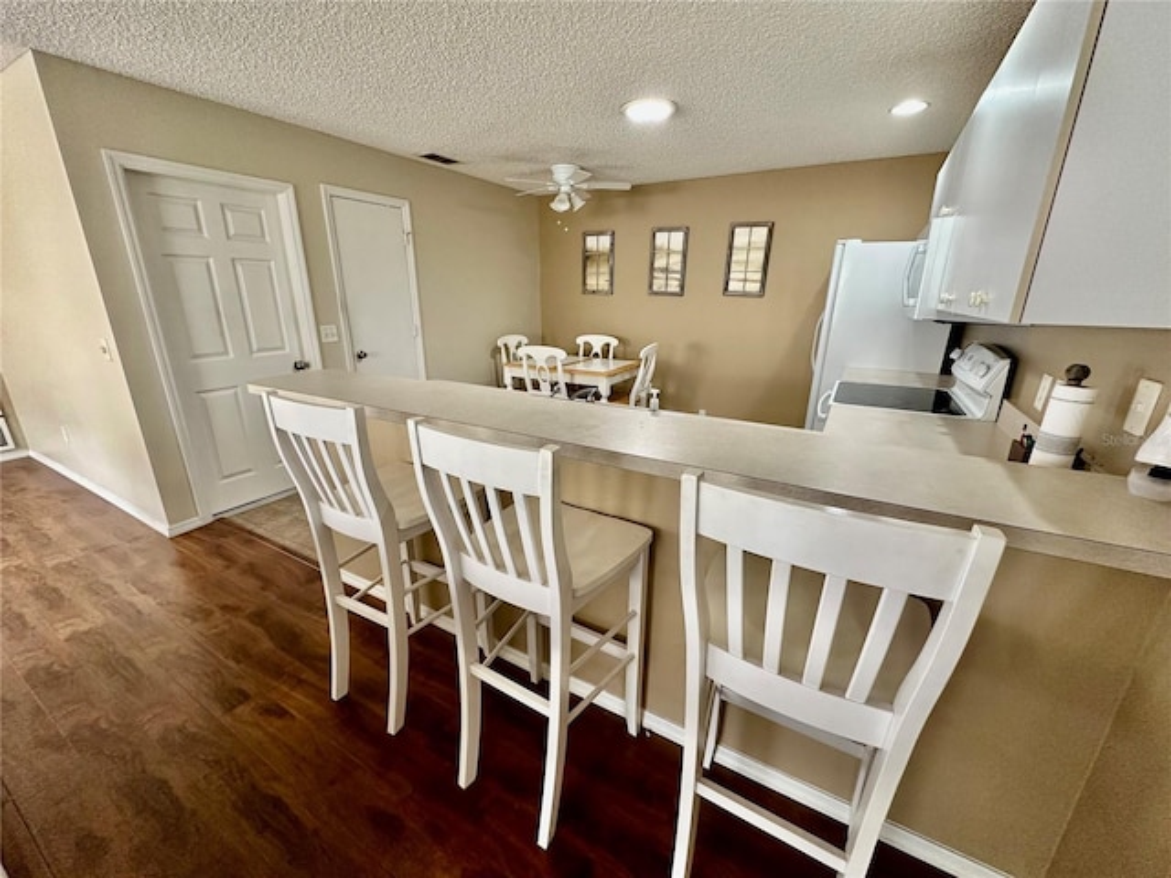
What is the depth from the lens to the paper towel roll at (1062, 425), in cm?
105.3
